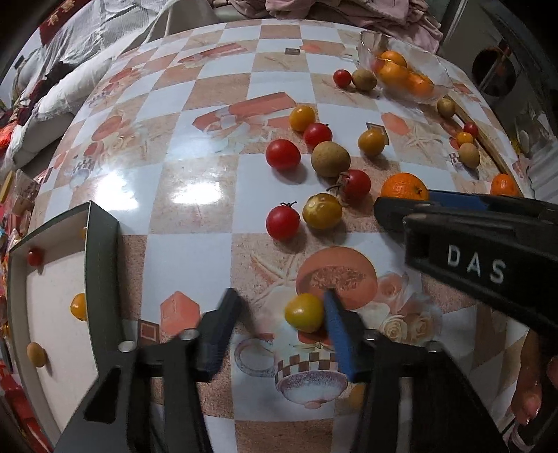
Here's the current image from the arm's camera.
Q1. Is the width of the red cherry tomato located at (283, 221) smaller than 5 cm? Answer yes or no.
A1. Yes.

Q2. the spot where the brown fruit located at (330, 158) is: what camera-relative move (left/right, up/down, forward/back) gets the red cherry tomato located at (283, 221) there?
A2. Right: 3.0 cm, up: 4.2 cm, forward: 0.8 cm.

